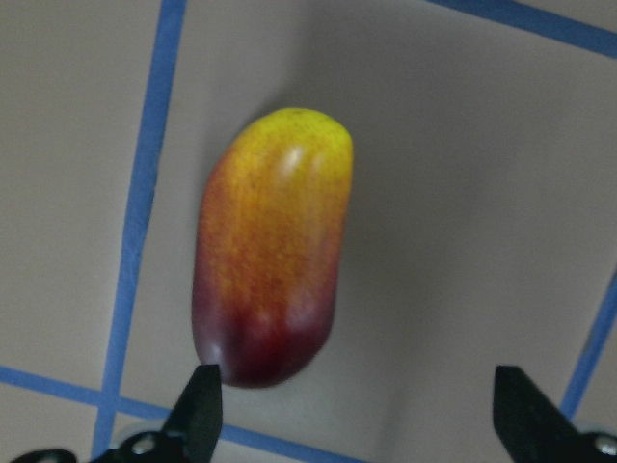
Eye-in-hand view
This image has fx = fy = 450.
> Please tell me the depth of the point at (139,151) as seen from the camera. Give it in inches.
8.6 in
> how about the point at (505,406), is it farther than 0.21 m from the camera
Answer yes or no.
No
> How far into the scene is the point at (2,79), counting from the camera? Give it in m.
0.211 m
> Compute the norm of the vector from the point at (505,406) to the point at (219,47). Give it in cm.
18.3 cm
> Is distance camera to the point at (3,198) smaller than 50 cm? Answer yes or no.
Yes
